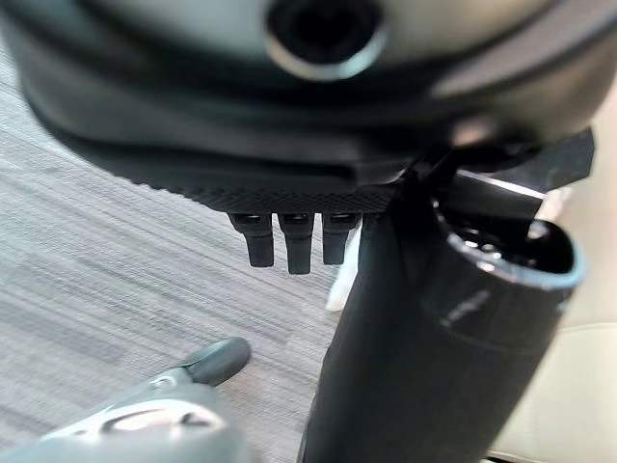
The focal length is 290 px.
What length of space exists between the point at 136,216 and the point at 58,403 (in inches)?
13.48

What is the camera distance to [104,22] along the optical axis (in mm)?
42

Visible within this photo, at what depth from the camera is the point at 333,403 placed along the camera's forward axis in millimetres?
87

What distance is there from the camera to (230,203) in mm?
82

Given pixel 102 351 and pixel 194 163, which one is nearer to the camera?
pixel 194 163

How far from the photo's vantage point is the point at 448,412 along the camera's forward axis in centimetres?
6.7

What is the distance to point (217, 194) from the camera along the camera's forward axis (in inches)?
2.96

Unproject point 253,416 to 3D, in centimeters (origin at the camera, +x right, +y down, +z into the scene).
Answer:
(-13.1, 32.7, 55.3)

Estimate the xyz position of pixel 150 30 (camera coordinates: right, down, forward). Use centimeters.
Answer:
(-2.5, -3.1, 4.3)

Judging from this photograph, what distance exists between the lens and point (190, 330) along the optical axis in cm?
55.6

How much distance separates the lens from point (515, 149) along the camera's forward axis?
0.06 meters

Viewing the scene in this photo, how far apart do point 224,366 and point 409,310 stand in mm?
554

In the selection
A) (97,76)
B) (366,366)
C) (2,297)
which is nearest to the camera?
(97,76)

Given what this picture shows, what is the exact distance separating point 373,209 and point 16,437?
2.350 feet

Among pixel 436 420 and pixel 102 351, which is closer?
pixel 436 420

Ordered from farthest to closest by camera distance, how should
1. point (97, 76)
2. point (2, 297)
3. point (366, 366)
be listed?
point (2, 297)
point (366, 366)
point (97, 76)

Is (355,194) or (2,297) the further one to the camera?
(2,297)

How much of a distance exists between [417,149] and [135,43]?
0.165ft

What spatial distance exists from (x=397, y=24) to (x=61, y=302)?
0.68 meters

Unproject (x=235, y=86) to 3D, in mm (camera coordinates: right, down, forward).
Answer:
(-15, -26, 49)

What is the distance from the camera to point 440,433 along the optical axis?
70mm

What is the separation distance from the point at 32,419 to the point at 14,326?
156mm

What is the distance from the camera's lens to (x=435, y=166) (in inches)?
2.60
